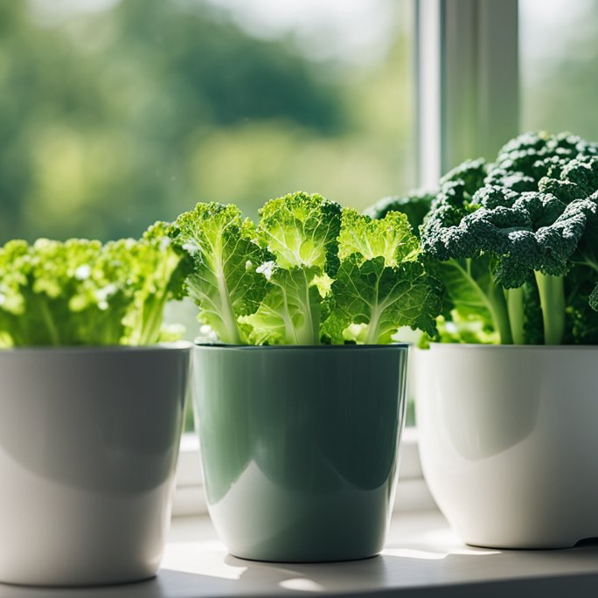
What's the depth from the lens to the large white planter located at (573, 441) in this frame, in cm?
102.9
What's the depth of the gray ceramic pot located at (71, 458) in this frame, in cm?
91.6
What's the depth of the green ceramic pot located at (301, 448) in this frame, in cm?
98.5
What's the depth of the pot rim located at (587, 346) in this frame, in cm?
103.5
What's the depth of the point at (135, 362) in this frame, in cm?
92.6
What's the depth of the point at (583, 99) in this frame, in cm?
133.7
